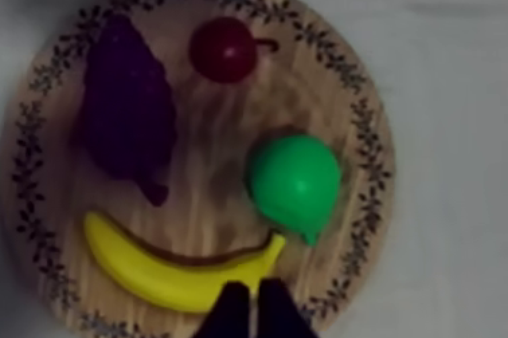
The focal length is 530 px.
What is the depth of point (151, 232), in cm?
36.9
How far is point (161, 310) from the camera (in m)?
0.37
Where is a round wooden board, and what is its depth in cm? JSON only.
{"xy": [308, 93], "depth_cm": 40.7}
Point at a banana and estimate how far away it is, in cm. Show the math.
Pixel: (179, 287)
Endpoints: (94, 256), (263, 276)
Size in pixels = √((263 - 94)² + (276 - 256)²) = 170 px
Real size ≈ 12.1 cm
Depth = focal length × real size / size in pixels = 530 × 12.1 / 170 = 37.7 cm
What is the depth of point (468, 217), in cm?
46.8
